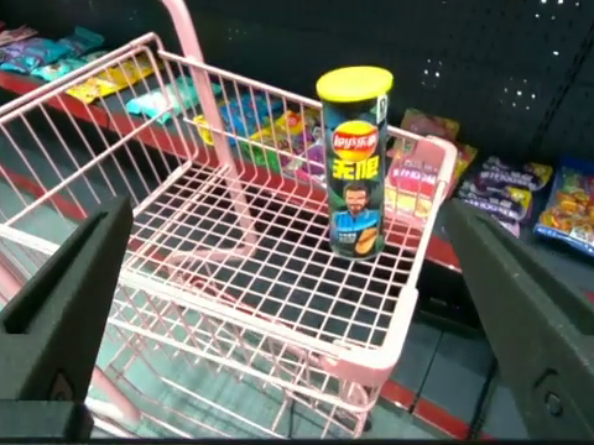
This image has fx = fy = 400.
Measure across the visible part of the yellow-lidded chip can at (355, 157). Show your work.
Actual size: about 21.0 cm
Edge pixels: (355, 67), (355, 258)
Size in the image = 258 - 67 = 191 px
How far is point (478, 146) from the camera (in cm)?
80.4
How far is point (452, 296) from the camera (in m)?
0.929
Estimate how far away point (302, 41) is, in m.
0.876
